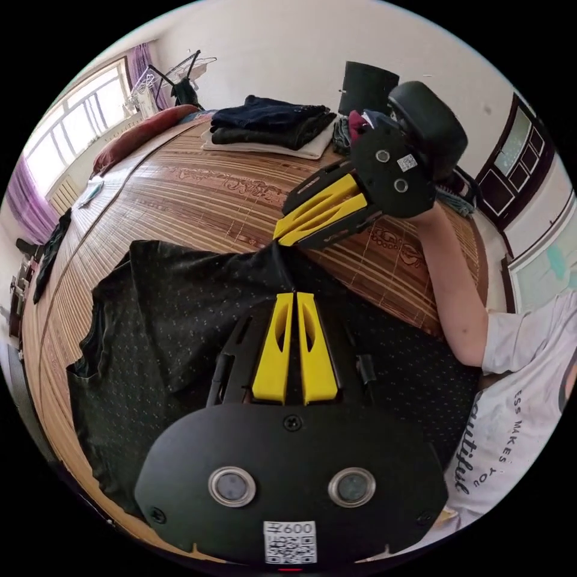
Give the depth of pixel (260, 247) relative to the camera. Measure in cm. 28.8
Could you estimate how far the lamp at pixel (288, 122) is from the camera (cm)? Lamp not visible.
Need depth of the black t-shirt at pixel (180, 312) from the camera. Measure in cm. 22.6
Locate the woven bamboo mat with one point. (198, 198)
